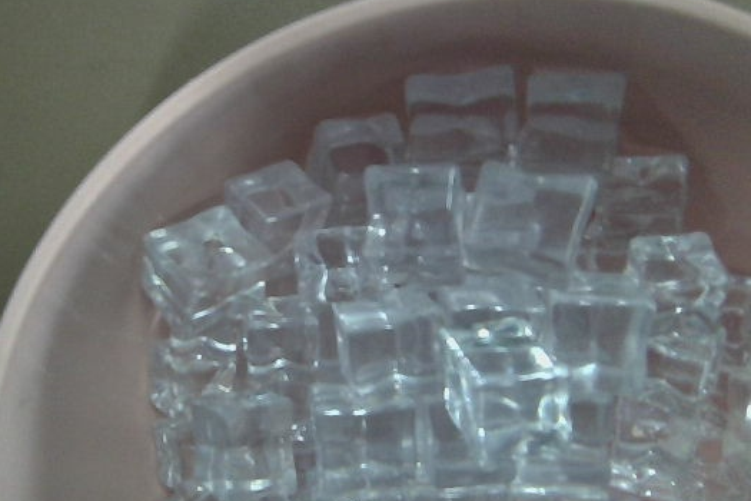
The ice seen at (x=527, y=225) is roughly 2.5 cm across.
